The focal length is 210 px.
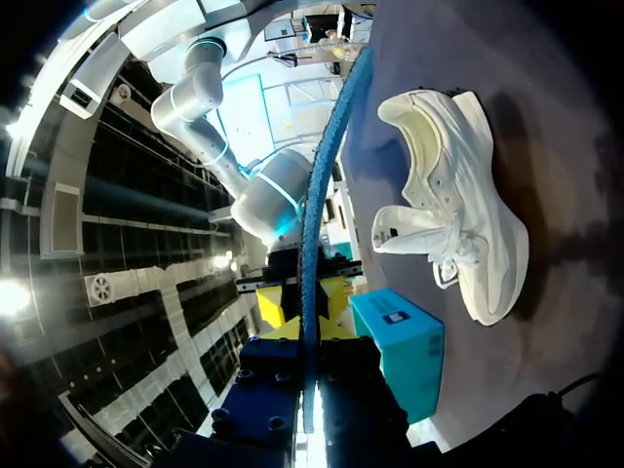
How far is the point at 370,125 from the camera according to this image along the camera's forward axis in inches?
19.80

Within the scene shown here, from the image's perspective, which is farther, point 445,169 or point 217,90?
point 217,90

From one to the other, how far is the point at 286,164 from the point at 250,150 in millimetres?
1797

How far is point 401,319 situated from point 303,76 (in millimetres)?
3649

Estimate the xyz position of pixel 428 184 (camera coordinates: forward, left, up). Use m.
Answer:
(0.152, -0.101, 0.046)

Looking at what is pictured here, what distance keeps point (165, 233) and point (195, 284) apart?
5.265ft

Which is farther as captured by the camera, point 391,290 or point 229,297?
point 229,297

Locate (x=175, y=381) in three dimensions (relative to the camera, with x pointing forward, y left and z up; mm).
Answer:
(3038, 3054, -3220)

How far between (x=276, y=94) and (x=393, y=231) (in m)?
3.460

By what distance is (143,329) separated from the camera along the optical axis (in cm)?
291.6

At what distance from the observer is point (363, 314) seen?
1.649 feet

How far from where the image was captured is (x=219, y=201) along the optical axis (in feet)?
21.367

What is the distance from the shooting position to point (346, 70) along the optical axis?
222.8cm

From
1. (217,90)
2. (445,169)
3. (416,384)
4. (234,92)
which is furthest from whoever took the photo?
(234,92)

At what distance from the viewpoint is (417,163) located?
8.43 inches

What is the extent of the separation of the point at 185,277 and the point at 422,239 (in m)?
5.660

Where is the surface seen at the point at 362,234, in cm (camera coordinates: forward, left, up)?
(90.8, -23.2, 2.0)

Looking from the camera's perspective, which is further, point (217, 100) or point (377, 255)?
point (377, 255)

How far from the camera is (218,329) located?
17.457ft

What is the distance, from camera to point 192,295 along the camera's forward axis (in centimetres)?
469.8

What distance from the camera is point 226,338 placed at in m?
5.531

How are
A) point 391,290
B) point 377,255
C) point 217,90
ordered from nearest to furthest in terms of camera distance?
point 217,90 < point 391,290 < point 377,255

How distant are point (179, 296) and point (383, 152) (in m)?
5.366
